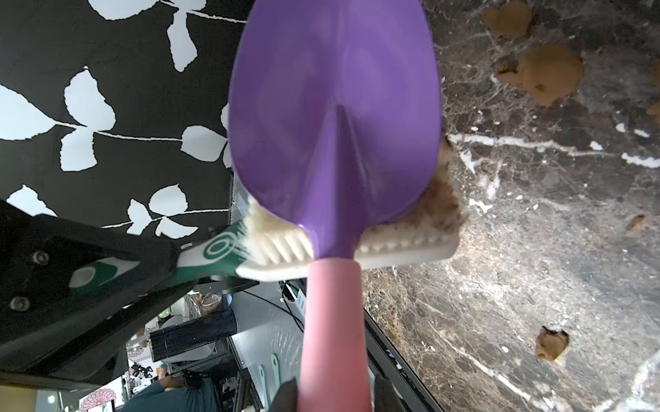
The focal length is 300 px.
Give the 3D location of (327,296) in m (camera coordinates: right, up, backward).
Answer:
(-0.001, -0.025, -0.085)

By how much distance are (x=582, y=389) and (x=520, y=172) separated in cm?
13.9

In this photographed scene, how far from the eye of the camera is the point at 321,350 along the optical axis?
8.0 cm

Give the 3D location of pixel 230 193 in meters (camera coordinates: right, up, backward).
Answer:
(-0.246, 0.027, -0.741)

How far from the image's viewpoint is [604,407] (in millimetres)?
178

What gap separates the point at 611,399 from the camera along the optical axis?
0.573ft

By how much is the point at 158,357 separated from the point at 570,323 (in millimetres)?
796

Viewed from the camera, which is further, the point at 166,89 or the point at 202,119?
the point at 202,119

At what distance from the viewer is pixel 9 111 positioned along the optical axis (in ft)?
1.539

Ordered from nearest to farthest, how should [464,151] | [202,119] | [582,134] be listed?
[582,134] < [464,151] < [202,119]

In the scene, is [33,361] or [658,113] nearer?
[33,361]

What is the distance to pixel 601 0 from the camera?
0.560 ft

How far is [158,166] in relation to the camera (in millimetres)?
624

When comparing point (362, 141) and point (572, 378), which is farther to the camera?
point (572, 378)

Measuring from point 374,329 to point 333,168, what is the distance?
0.962ft

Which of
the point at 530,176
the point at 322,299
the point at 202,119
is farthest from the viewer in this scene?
the point at 202,119

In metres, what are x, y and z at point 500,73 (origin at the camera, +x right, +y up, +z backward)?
(0.121, 0.087, -0.215)

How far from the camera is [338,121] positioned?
10.4 cm

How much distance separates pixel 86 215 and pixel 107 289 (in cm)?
61.0

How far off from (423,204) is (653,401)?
0.626 feet

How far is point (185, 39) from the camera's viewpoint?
21.34 inches

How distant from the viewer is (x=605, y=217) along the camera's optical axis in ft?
0.570

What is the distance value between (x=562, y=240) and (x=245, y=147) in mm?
205
